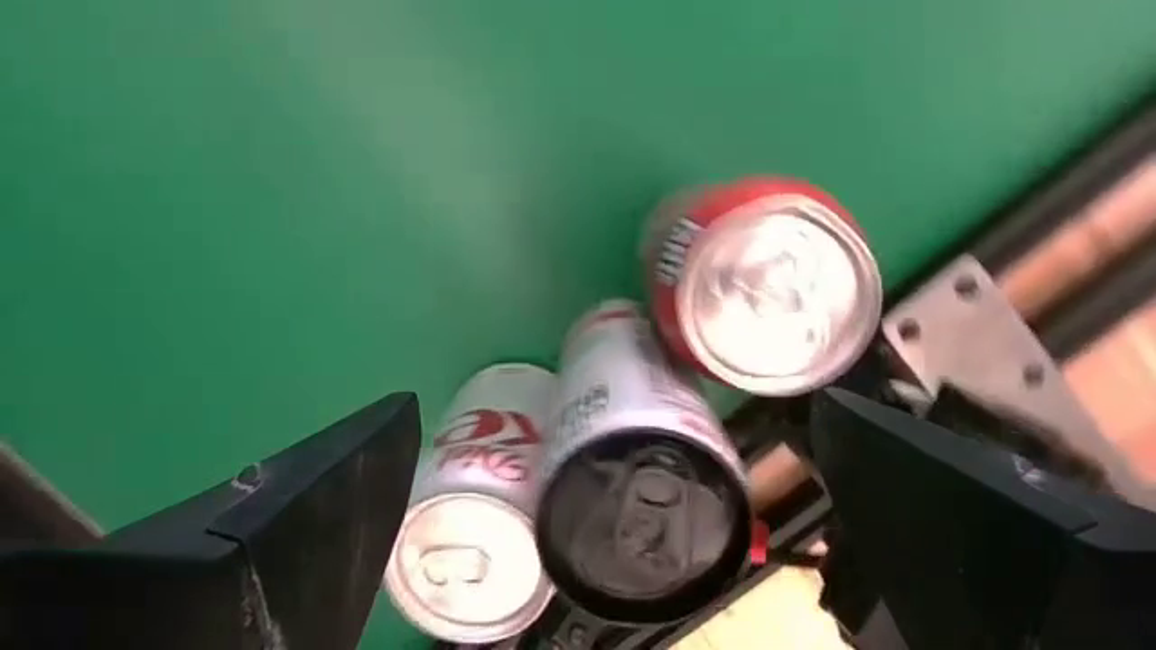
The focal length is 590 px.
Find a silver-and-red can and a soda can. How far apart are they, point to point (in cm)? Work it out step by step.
Silver-and-red can: pixel (764, 282), depth ≈ 16.7 cm
Soda can: pixel (466, 584), depth ≈ 19.4 cm
Gap across the image ≈ 13.3 cm
Depth gap = 19.4 - 16.7 = 2.7 cm
Total distance = sqrt(gap across the image^2 + depth gap^2) = sqrt(13.3^2 + 2.7^2) = 13.6 cm
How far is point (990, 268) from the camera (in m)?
0.271
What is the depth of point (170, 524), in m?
0.061
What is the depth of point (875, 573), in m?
0.090
